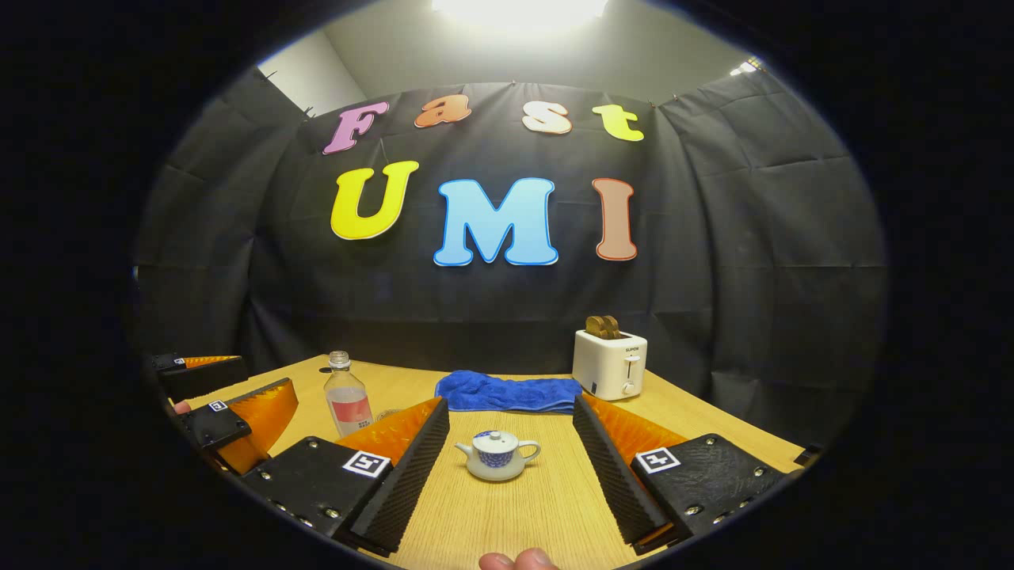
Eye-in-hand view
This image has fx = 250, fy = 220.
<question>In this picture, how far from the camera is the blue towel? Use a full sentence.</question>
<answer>The image puts the blue towel at a depth of 54.1 centimeters.</answer>
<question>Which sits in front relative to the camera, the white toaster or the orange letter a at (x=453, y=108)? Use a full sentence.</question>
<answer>Checking the white toaster against the orange letter a at (x=453, y=108), the one with less depth is the white toaster.</answer>
